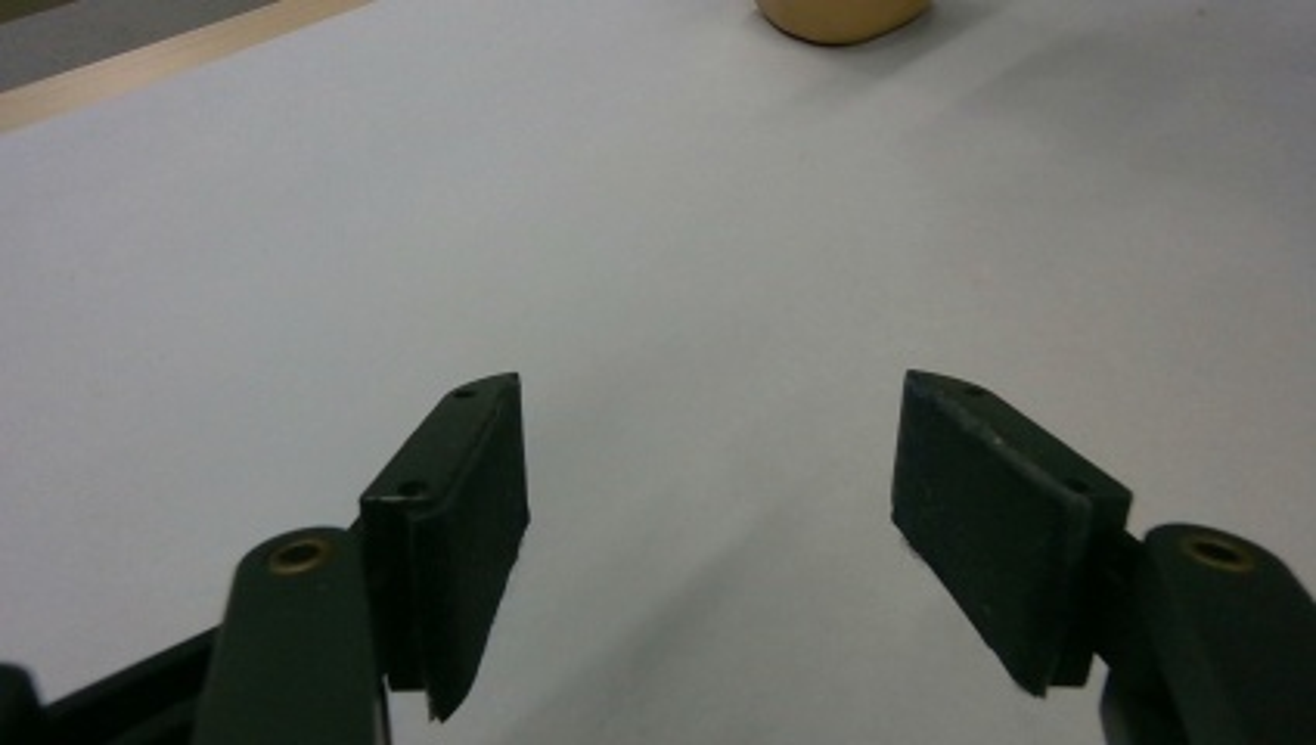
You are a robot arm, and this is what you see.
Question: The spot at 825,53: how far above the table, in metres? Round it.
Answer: 0.00m

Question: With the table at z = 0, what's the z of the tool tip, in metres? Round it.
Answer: 0.05m

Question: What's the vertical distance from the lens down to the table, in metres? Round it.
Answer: 0.15m

